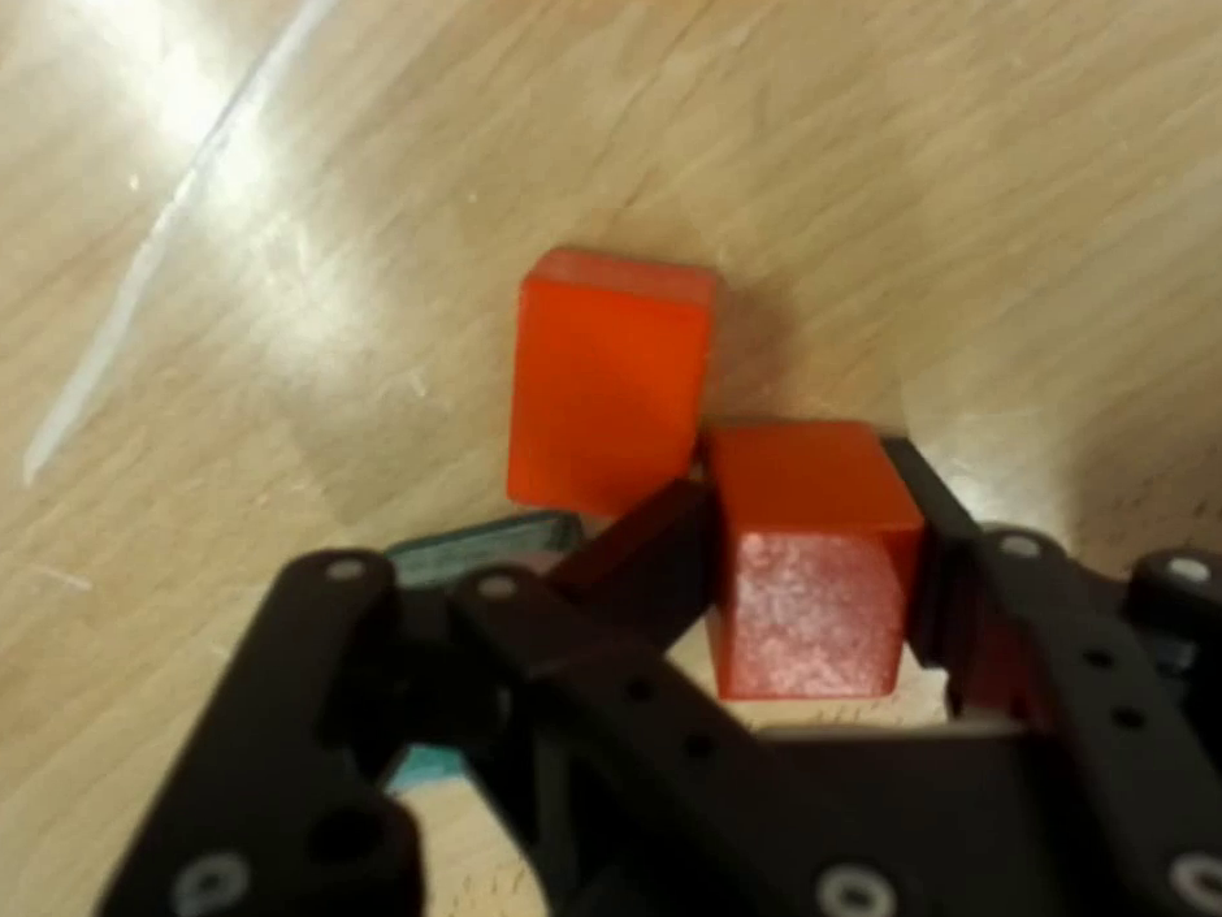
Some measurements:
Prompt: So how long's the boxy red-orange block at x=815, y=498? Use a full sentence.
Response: In the real world, the longest dimension of the boxy red-orange block at x=815, y=498 is about 4.6 centimeters.

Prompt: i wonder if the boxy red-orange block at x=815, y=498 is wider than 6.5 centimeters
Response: no

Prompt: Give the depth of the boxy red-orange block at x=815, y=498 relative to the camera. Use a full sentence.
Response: The z-distance from the camera to the boxy red-orange block at x=815, y=498 is 14.3 centimeters.

